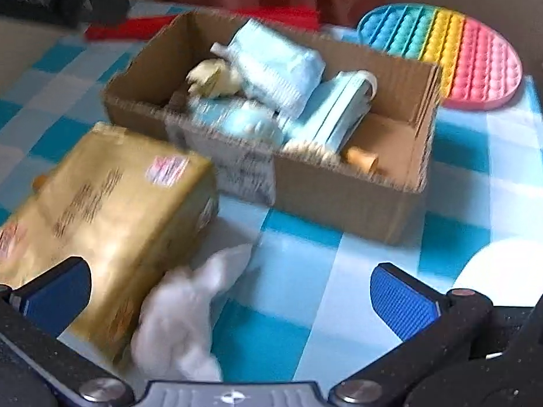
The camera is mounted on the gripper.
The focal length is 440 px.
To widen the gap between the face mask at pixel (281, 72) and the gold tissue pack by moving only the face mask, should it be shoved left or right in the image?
Right.
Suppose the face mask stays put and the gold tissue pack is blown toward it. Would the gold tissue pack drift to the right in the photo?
Yes.
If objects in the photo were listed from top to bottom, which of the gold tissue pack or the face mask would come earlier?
The face mask.
